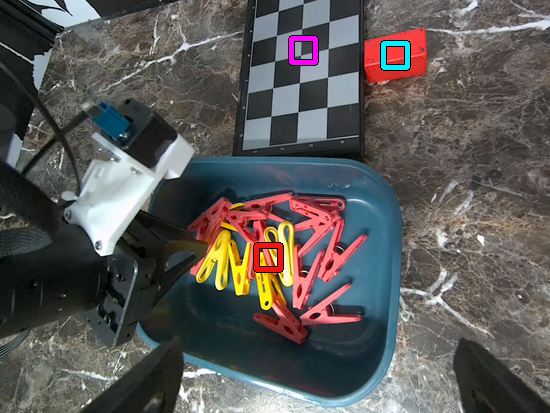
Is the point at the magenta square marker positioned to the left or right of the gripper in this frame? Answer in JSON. {"value": "left"}
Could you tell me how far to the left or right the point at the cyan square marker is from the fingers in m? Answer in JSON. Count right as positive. {"right_m": 0.075}
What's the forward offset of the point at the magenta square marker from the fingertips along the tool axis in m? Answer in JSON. {"value_m": 0.274}
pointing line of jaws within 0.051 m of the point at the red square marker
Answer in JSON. {"value": false}
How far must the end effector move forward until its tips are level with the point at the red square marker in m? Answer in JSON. {"value_m": 0.162}
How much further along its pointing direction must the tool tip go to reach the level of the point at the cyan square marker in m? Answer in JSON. {"value_m": 0.232}
